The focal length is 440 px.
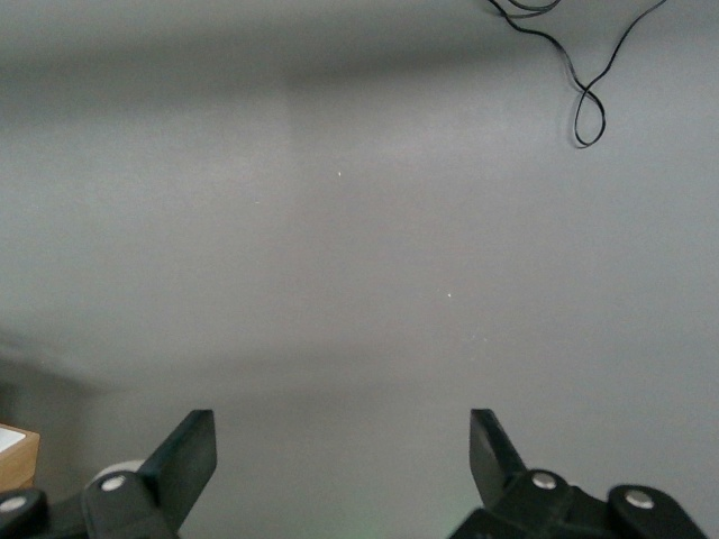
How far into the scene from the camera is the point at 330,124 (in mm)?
607

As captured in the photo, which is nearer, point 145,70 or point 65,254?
point 145,70

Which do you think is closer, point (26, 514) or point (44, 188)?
point (26, 514)

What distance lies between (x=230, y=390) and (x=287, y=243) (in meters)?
0.251

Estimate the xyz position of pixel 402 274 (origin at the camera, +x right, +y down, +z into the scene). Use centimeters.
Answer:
(5.8, 0.5, 63.2)

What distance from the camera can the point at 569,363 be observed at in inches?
24.99

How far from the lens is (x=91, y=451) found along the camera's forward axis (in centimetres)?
71.4

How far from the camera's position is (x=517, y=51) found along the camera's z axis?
22.65 inches

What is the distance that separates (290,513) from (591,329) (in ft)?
1.810

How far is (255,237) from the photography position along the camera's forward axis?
2.095 feet

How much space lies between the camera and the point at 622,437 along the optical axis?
0.645 metres

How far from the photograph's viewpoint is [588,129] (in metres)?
0.584

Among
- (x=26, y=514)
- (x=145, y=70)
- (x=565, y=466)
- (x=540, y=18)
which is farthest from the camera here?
(x=565, y=466)

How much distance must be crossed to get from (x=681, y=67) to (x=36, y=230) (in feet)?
3.105

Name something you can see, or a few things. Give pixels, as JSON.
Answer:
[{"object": "cable", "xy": [584, 94]}]

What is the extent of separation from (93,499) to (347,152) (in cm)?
55.8

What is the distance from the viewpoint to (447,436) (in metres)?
0.665

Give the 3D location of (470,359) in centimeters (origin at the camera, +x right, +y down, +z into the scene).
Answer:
(15.9, 13.2, 64.5)
